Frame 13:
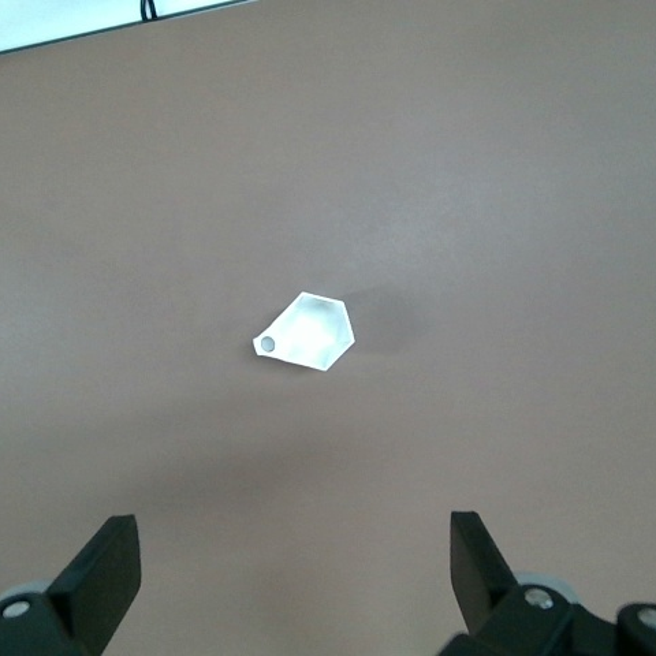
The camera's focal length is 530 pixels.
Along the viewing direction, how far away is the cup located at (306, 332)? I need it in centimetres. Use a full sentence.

In camera coordinates, the cup located at (306, 332) has a depth of 63.0 centimetres.

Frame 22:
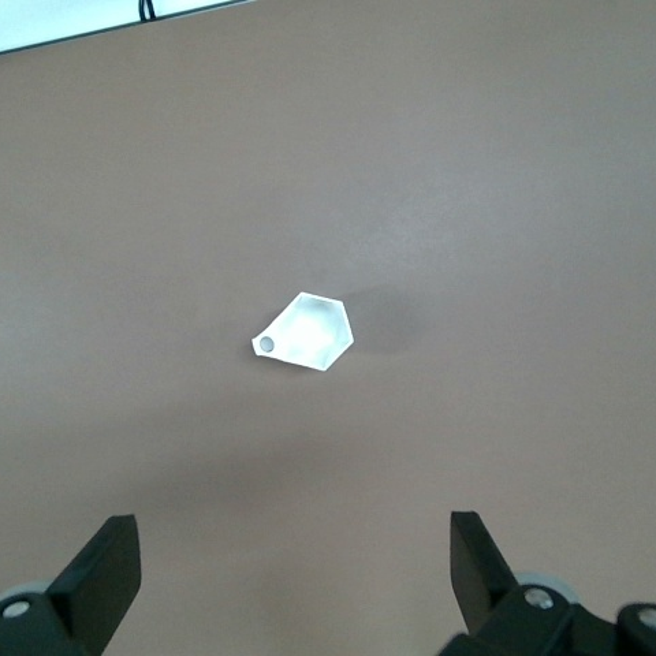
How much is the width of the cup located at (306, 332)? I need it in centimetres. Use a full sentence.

From the image, the width of the cup located at (306, 332) is estimated at 9.9 centimetres.

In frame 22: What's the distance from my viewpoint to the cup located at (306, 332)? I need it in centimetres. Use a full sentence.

The camera depth at the cup located at (306, 332) is 63.0 centimetres.

